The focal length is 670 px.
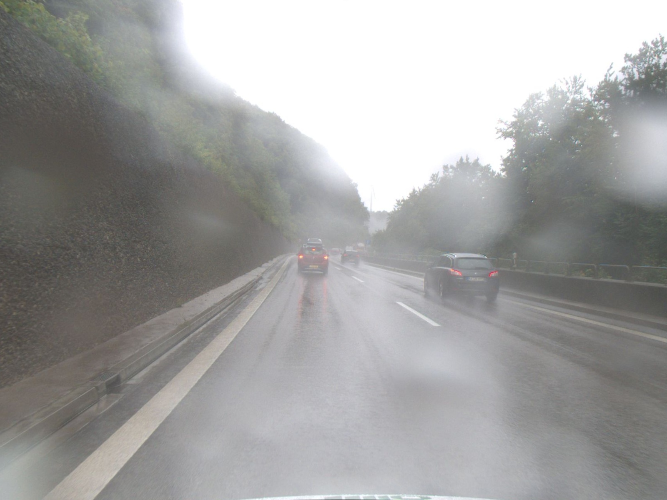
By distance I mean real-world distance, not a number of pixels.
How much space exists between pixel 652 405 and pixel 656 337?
6478 millimetres

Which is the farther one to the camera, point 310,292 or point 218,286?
point 310,292

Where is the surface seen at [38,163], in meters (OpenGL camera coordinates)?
(-3.71, 1.05, -8.54)

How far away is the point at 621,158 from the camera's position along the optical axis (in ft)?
149

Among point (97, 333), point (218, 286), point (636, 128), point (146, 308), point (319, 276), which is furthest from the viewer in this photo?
point (636, 128)

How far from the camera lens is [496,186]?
77.7 meters

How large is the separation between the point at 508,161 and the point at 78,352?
6955cm

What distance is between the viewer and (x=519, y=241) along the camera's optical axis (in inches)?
1868

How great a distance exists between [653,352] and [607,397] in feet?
12.8

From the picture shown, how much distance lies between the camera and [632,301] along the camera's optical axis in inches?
675

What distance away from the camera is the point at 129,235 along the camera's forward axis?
39.4 feet

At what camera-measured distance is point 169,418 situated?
6025 mm

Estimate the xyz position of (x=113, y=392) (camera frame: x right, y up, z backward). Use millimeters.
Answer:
(-2289, -1411, -7030)

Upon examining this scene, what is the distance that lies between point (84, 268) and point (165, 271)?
4890 mm

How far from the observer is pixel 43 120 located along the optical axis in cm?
911

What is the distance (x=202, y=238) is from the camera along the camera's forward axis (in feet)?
67.1

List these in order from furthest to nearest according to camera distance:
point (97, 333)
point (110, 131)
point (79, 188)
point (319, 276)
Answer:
point (319, 276), point (110, 131), point (79, 188), point (97, 333)

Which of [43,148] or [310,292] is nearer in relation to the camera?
[43,148]

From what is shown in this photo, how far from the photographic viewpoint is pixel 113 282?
10.3m

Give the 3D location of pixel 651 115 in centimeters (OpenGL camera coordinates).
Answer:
(2142, 865, -4500)

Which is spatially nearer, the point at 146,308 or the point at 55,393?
the point at 55,393

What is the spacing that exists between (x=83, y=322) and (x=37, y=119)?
2.67 m

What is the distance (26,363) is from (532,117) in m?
65.7
